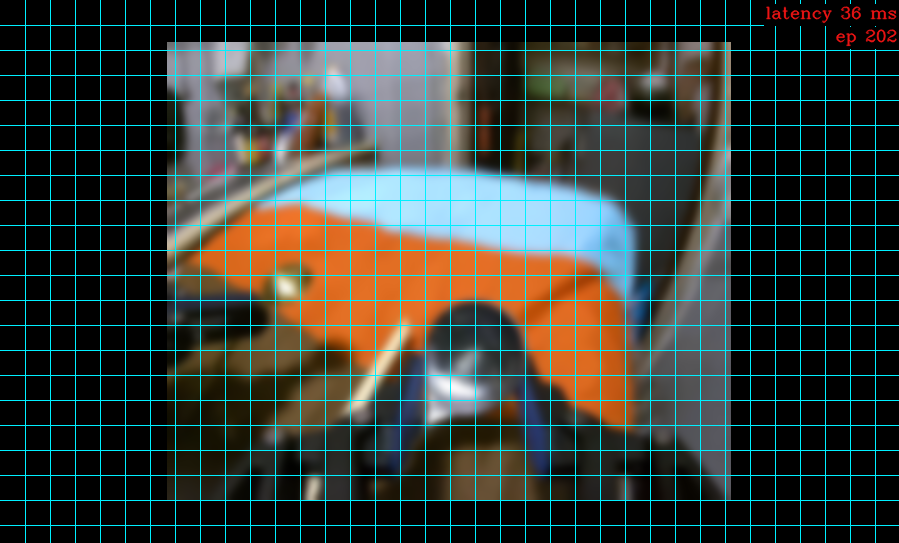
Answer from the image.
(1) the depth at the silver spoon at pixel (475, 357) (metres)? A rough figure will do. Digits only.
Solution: 0.11
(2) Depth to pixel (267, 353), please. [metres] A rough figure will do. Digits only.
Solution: 0.17
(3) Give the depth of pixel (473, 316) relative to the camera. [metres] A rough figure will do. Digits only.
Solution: 0.11
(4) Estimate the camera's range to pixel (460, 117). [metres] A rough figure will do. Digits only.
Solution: 0.70
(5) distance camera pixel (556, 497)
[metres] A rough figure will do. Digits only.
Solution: 0.10
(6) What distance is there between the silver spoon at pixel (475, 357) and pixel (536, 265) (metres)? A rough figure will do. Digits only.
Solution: 0.15
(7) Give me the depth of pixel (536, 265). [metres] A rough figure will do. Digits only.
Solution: 0.24
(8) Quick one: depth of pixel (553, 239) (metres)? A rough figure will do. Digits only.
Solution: 0.27
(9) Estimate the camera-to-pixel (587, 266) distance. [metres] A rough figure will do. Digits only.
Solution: 0.24
